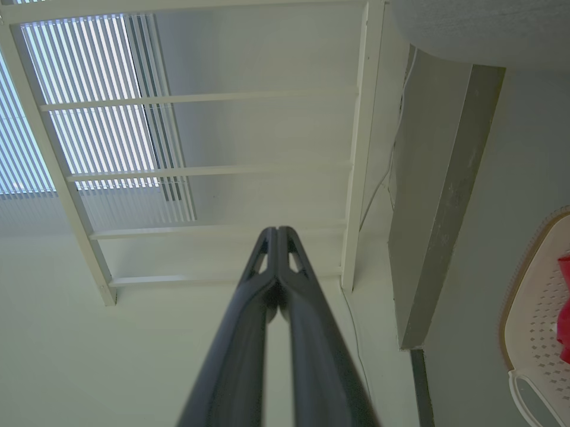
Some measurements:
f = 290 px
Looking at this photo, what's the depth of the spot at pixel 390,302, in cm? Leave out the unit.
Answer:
104.8
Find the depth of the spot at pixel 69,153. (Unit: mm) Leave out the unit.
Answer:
856
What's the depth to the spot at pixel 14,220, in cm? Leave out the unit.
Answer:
113.3
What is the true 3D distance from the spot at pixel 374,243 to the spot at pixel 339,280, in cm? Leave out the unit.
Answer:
19.5
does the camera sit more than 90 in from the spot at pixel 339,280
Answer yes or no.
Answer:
no
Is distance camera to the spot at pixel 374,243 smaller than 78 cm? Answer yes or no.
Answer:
no
